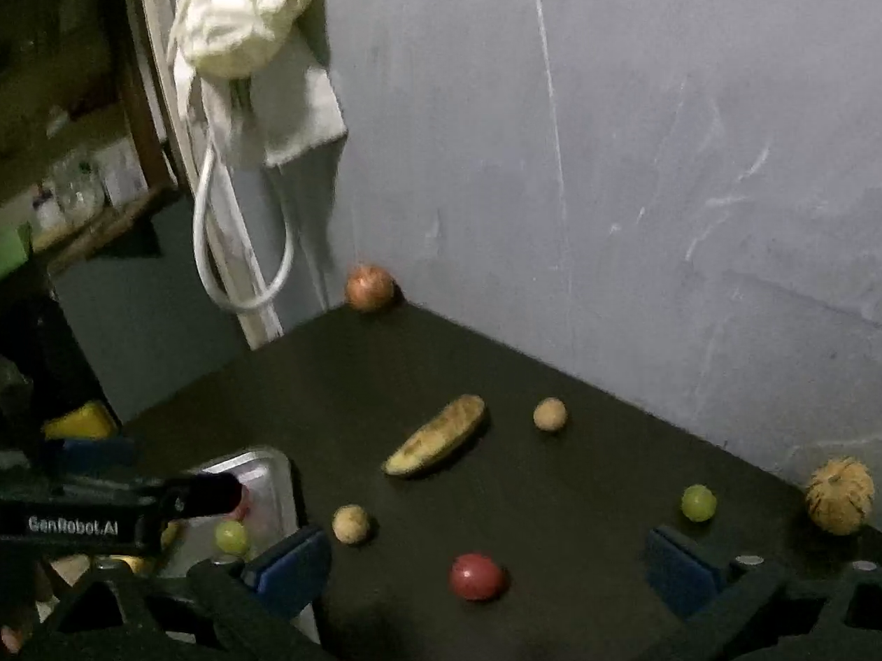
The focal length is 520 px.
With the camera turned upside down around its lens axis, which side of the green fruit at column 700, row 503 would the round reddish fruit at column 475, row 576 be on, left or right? right
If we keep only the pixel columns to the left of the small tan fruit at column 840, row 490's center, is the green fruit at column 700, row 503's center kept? yes
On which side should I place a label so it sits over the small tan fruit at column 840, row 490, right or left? right
